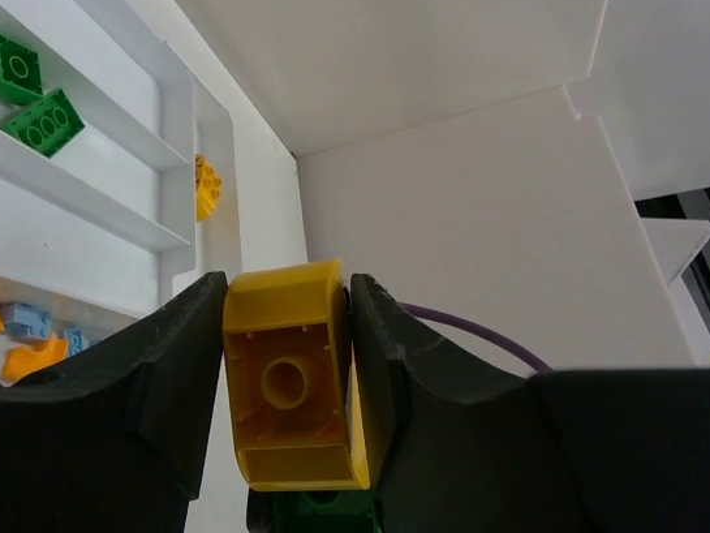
* **farther target (the yellow lego @ (284, 317), the green lego @ (7, 67)):** The green lego.
* **the yellow lego @ (284, 317) est. width:** 0.030 m.
* **the yellow lego @ (284, 317) tip-to-tip length:** 0.055 m.
